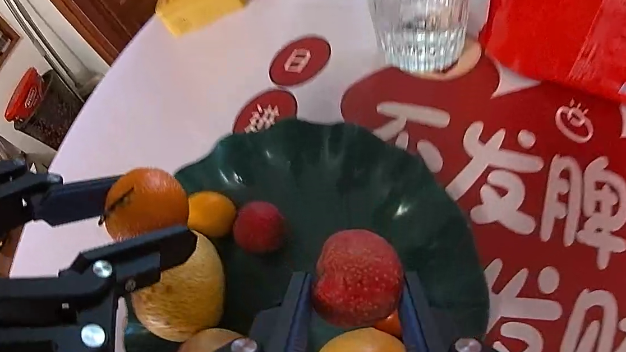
Query: If you cut the photo in half but wanted to keep the yellow fruit at (x=185, y=301), which half would you throw away, right or left?
Result: right
Query: If I tell someone to run a cable straight from the camera to one object, which needs more cable, the red fruit at (x=357, y=288) or the yellow fruit at (x=185, y=301)?
Result: the yellow fruit
Query: If the true camera distance of the yellow fruit at (x=185, y=301) were mistakenly recorded as the distance of the red fruit at (x=357, y=288), would the recorded value for the red fruit at (x=357, y=288) be too high or too low?
Result: too high
Query: From the camera's view, which side of the yellow fruit at (x=185, y=301) should you push, right or left, to slide it away from the red fruit at (x=357, y=288)?
Result: right
